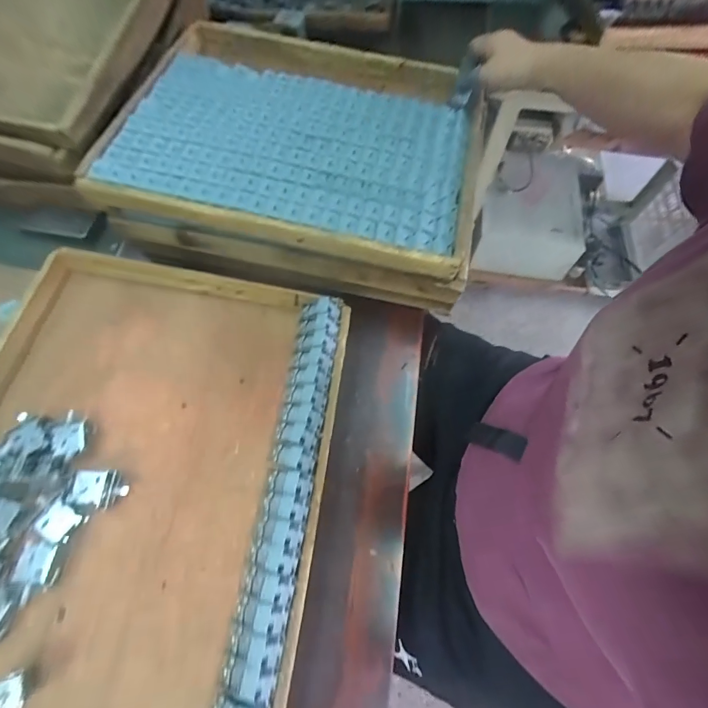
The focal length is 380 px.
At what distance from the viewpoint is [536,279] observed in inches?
46.83

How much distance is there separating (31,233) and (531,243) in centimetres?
118.0

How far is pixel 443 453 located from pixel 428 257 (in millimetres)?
276

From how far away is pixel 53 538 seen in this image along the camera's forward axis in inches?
14.62

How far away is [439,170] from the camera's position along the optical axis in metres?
0.51

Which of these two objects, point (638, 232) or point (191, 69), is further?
point (638, 232)

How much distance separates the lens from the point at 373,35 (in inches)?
29.48

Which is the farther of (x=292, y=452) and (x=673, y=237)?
(x=673, y=237)

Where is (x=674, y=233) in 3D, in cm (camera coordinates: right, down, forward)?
(102.5, -38.7, 120.6)

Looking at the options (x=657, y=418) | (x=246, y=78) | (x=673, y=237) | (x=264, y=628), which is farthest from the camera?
(x=673, y=237)

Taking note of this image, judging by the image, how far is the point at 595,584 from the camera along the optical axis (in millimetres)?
192

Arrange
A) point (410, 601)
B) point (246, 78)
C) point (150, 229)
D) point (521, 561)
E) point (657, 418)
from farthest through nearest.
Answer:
1. point (246, 78)
2. point (150, 229)
3. point (410, 601)
4. point (521, 561)
5. point (657, 418)

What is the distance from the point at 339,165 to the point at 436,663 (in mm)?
598

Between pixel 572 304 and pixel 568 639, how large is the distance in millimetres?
1183

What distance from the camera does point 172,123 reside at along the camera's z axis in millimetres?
528

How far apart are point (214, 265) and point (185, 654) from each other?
0.48 m

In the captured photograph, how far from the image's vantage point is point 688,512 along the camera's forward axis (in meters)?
0.16

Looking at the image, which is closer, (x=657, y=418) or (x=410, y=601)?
(x=657, y=418)

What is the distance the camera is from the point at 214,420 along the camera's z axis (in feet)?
1.47

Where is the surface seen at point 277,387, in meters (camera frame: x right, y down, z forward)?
(-0.098, 0.043, 0.482)

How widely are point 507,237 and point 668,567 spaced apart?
43.65 inches

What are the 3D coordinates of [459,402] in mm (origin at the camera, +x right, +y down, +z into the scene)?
(156, 72, 559)

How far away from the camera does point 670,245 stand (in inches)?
48.10
